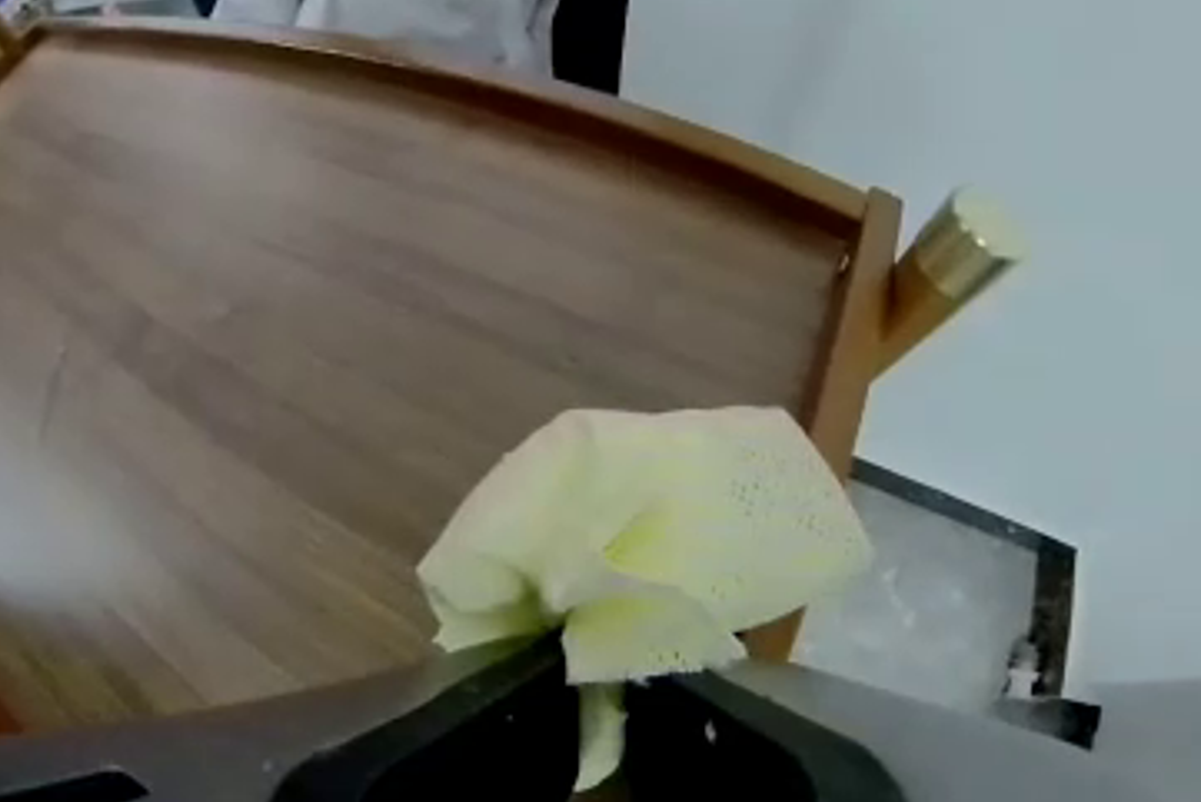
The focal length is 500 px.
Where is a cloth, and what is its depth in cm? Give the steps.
Pixel: (670, 534)
Opposite edges: (642, 416), (647, 675)
Apparent size = sqrt((647 - 642)^2 + (675 - 416)^2) = 259 px
Real size ≈ 5.3 cm
Depth = focal length * real size / apparent size = 500 * 5.3 / 259 = 10.2 cm
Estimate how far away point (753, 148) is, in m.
0.15
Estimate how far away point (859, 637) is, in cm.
79.5
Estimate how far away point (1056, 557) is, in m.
0.81
